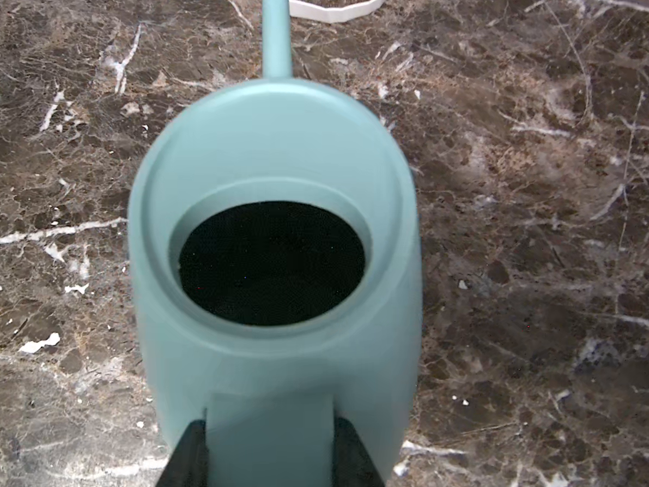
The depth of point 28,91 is 285 millimeters.
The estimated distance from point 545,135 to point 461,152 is 75 millimeters.
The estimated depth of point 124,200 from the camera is 280 millimeters.
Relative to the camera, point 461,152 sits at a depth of 331 millimeters.
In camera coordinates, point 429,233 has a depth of 312 millimeters.
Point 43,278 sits 258 millimeters from the camera.
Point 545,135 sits 345 millimeters from the camera.
